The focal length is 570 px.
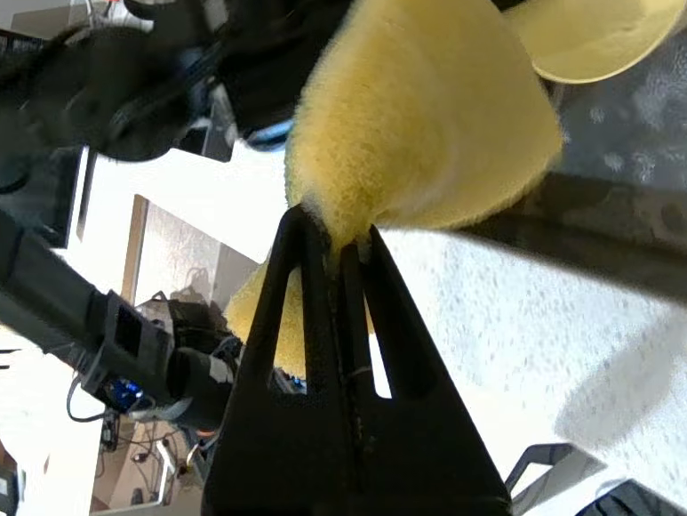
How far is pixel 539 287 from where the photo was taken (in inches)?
15.18

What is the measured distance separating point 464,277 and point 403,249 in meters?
0.067

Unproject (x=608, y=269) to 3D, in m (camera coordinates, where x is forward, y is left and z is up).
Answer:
(0.389, -0.167, -0.007)

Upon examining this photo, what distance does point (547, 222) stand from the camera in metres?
0.595

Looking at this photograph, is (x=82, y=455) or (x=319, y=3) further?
(x=82, y=455)

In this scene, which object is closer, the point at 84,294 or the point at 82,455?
the point at 84,294

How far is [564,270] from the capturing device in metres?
0.376

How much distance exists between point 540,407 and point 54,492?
1.498 meters

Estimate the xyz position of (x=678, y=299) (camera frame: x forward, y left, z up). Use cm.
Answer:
(32.6, -17.6, -2.2)

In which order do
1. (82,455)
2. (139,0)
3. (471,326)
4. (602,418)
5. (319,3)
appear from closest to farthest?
(319,3) < (602,418) < (471,326) < (139,0) < (82,455)

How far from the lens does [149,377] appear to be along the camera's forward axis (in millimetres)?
559

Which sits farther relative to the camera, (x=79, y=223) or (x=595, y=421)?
(x=79, y=223)

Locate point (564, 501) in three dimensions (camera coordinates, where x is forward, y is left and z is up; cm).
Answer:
(102.2, -36.8, -41.0)

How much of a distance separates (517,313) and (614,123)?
0.279 meters

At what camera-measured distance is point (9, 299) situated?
0.419 meters

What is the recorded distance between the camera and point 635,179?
0.552 m

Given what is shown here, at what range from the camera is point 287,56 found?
29.4 centimetres

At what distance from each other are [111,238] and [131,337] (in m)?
0.779

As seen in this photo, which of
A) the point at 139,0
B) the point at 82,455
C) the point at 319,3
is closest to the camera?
the point at 319,3

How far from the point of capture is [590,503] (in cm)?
98.9

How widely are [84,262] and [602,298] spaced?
1235mm

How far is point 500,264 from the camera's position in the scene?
411mm

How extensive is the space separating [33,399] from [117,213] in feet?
2.056
